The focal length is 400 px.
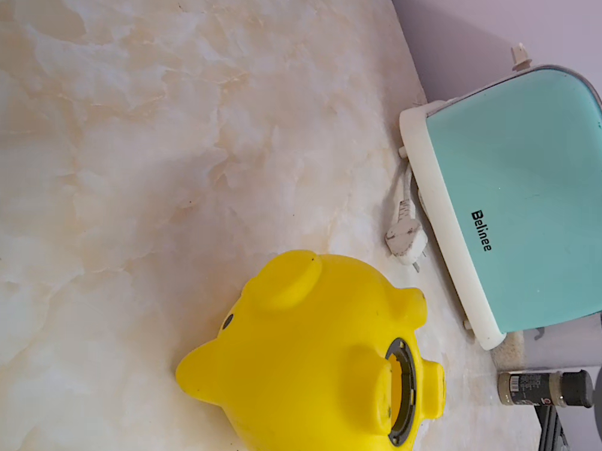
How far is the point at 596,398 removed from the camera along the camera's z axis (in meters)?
0.14

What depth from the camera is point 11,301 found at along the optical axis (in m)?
0.17

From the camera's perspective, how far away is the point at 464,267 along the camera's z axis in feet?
1.40

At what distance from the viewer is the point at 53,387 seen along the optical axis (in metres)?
0.17

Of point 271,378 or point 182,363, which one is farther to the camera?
point 182,363

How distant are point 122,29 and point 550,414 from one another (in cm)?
77.3

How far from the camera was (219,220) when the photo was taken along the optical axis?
0.25 metres

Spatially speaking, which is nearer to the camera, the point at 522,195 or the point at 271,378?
the point at 271,378

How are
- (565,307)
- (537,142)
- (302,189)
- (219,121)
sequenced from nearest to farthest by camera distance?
(219,121) → (302,189) → (537,142) → (565,307)

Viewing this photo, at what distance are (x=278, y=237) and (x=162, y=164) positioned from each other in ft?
0.28

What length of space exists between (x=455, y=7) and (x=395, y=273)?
411 millimetres

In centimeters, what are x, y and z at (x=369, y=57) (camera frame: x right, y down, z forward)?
(7.8, -16.9, 44.5)

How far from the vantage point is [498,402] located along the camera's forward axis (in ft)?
1.59

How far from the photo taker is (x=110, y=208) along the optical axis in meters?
0.21

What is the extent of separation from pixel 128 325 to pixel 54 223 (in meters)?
0.05

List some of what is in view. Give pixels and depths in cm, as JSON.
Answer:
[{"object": "small spice bottle", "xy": [542, 387], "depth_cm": 45.5}, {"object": "mint-green toaster", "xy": [537, 199], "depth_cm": 38.1}, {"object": "yellow pig", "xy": [312, 378], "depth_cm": 16.0}]

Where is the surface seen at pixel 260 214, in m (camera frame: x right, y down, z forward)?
(-0.025, -0.006, 0.277)

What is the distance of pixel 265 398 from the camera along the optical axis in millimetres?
169
